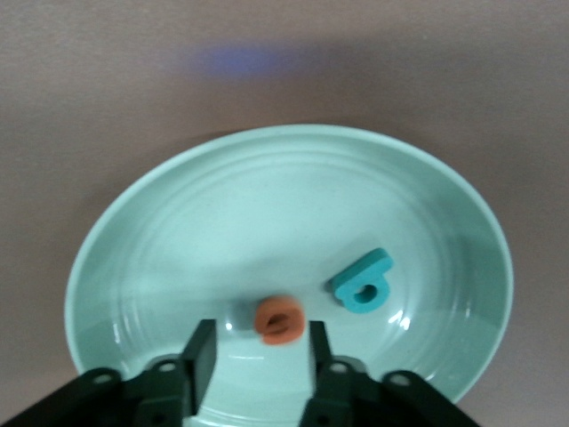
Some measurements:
- What's the left-right separation from the fingertips to the green plate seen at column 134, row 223?
- Left by 5.1 centimeters.
- wrist cam says up or down from the gripper's centerline for the green plate?
- Up.
